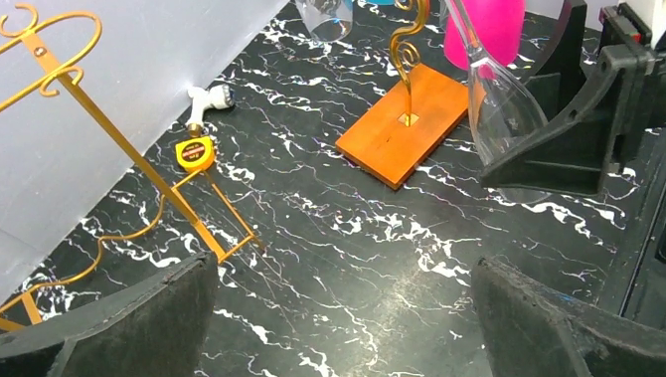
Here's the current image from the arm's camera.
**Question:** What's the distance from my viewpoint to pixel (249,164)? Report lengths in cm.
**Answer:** Roughly 69.2 centimetres.

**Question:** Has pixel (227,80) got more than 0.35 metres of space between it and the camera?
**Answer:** yes

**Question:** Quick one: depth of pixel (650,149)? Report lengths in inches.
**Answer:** It's roughly 23.8 inches from the lens.

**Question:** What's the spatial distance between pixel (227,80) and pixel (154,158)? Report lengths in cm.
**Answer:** Straight line: 19.5 centimetres.

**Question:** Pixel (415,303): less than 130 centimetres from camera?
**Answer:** yes

